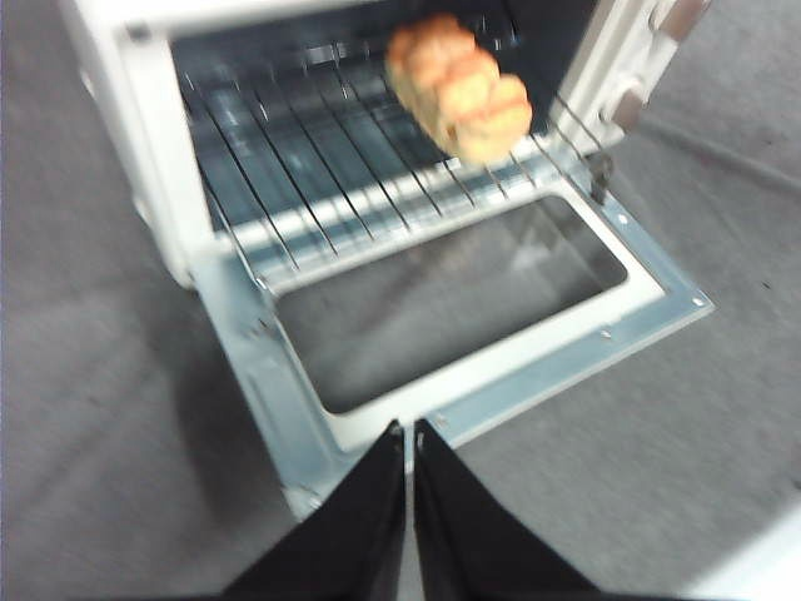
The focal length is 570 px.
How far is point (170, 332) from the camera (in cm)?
35.0
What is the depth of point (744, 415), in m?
0.386
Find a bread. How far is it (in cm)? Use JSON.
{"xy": [462, 88], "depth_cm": 33.3}
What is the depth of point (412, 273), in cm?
40.3
